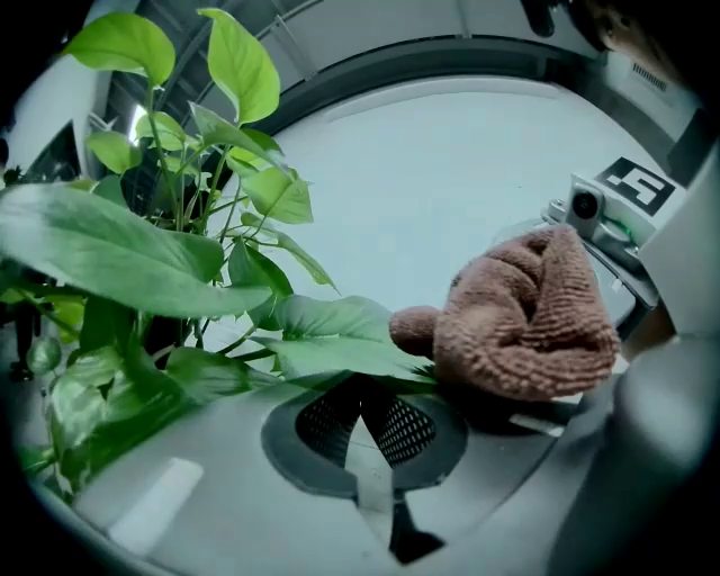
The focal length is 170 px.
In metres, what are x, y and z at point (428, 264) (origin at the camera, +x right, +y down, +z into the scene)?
(0.154, -0.049, 0.368)

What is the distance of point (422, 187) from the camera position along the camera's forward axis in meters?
0.45

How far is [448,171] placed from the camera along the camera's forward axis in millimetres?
435

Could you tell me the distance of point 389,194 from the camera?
485mm

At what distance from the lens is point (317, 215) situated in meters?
0.58

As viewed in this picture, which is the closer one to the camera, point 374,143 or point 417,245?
point 417,245

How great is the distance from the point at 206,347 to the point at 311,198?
2.721 feet

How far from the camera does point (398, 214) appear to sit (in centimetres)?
44.6

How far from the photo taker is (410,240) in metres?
0.41

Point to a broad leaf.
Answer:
(333, 343)

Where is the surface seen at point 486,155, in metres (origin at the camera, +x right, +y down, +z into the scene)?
(0.422, -0.437, 0.404)

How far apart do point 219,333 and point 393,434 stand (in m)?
0.82

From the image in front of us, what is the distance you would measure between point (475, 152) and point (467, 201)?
264mm

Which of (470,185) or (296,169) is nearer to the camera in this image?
(470,185)

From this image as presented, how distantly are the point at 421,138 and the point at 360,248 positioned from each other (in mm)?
559

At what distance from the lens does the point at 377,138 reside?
64.1 cm

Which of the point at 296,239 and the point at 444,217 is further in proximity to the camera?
the point at 296,239

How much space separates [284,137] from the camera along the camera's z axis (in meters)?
1.31
